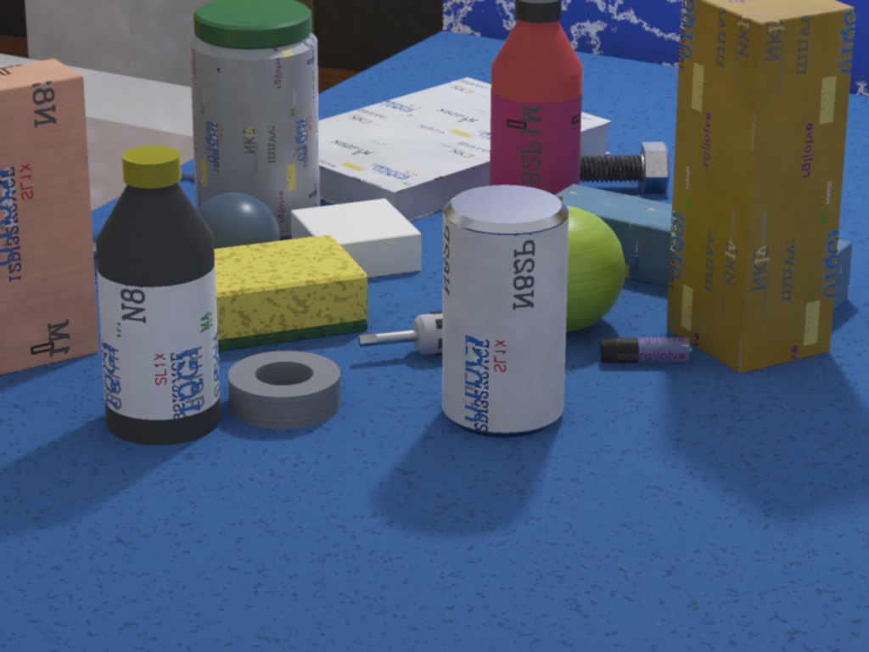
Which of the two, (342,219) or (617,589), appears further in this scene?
(342,219)

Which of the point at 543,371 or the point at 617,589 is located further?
the point at 543,371

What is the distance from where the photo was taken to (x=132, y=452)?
1.25m

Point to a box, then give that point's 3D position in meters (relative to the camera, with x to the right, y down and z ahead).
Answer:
[759, 177], at (0.178, -0.081, 1.297)

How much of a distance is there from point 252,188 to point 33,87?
0.24m

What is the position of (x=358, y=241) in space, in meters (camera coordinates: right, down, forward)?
(-0.047, -0.052, 1.461)

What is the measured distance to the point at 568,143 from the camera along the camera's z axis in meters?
1.53

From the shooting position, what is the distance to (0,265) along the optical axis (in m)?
1.31

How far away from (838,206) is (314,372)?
1.015ft

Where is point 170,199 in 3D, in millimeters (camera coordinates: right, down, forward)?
(-136, -65, 1221)

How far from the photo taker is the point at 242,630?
3.541ft

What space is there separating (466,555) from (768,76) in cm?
32.3

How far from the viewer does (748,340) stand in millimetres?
1335

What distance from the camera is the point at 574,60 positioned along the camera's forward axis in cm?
151.6

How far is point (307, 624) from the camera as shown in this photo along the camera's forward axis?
1084 mm

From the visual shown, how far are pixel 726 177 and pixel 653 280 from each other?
0.523ft

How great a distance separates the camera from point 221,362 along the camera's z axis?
53.33 inches

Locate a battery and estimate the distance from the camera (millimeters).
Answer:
(645,350), 1347 millimeters
